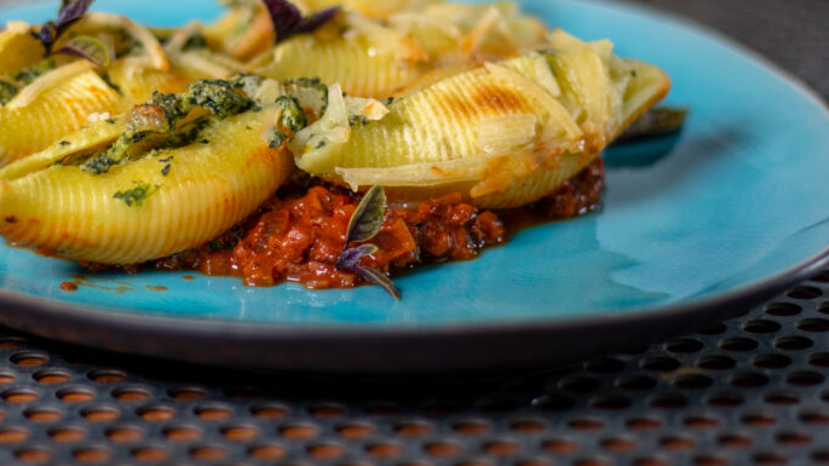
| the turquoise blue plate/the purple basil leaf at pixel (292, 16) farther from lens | purple basil leaf |
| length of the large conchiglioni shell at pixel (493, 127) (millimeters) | 70 |
